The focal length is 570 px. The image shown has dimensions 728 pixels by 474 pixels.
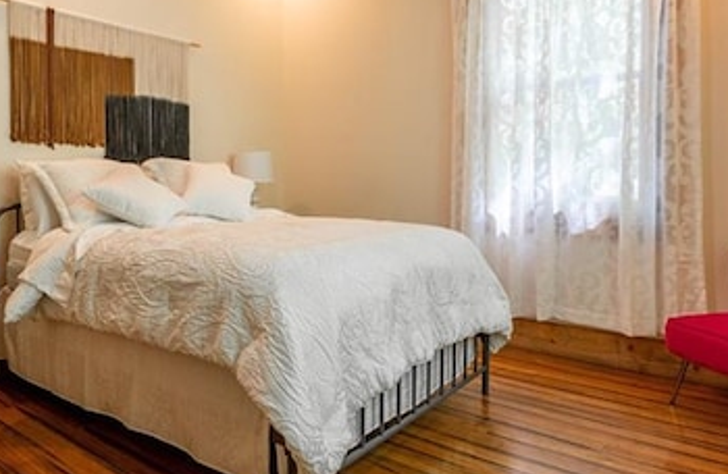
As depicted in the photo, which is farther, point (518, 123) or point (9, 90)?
point (518, 123)

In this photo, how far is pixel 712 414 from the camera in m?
2.93

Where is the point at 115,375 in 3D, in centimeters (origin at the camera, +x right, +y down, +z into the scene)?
(-100, 55, 220)

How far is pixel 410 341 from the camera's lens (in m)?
2.20

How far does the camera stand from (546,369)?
11.5ft

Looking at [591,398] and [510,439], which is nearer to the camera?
[510,439]

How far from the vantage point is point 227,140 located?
14.0ft

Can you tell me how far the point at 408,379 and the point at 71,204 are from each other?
1.81 metres

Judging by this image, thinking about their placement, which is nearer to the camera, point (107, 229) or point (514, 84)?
point (107, 229)

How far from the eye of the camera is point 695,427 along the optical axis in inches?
110

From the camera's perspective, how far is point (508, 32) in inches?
144

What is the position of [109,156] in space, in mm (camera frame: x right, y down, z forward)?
(-1617, -508, 3370)

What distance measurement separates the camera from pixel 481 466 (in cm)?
230

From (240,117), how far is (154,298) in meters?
2.68

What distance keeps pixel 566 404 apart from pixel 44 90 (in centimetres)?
321

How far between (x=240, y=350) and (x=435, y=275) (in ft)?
3.22

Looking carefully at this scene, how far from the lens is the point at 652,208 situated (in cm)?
329

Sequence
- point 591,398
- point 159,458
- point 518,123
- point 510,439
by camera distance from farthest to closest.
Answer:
point 518,123 → point 591,398 → point 510,439 → point 159,458

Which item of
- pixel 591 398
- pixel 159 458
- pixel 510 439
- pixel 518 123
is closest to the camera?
pixel 159 458

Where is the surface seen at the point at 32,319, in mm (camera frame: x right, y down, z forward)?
(-1563, 387, 2505)

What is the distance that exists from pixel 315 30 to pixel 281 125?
83 centimetres

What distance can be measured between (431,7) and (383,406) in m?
2.90

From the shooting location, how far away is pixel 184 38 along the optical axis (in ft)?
12.6
